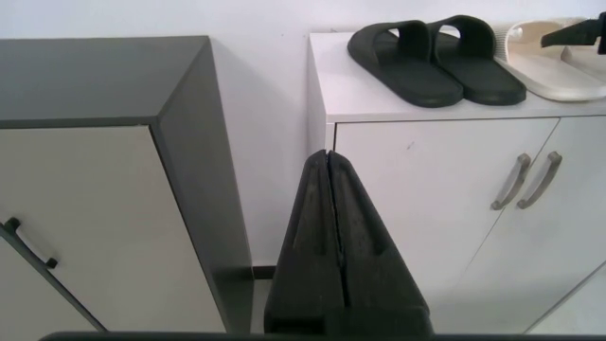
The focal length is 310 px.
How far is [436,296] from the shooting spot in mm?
539

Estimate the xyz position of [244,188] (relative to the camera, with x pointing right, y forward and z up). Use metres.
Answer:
(-0.130, 0.701, -0.030)

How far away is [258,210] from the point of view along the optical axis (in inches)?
29.48

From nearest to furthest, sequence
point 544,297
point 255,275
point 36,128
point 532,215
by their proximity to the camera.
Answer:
point 36,128 → point 532,215 → point 544,297 → point 255,275

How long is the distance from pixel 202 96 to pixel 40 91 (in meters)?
0.18

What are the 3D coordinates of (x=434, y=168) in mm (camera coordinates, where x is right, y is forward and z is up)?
(148, 347, 8)

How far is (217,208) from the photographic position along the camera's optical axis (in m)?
0.51

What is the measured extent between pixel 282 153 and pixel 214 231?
224 millimetres

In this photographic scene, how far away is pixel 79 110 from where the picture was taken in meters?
0.31

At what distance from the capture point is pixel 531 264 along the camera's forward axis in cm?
49.9

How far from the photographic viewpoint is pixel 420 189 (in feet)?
1.20

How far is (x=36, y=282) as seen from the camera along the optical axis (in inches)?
17.84

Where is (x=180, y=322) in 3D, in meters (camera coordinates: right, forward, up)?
(-0.218, 0.550, -0.264)

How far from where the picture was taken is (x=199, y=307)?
518mm

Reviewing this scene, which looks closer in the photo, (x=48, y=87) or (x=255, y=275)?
(x=48, y=87)

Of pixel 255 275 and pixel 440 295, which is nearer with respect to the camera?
pixel 440 295

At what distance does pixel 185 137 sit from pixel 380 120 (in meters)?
0.23

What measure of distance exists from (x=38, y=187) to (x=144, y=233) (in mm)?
122

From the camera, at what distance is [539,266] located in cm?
50.5

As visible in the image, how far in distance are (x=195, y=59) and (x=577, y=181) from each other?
1.673ft

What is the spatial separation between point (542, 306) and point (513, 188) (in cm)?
40.7

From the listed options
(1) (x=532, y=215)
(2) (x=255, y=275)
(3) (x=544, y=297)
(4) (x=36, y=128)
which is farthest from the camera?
(2) (x=255, y=275)

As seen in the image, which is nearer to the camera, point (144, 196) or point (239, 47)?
point (144, 196)
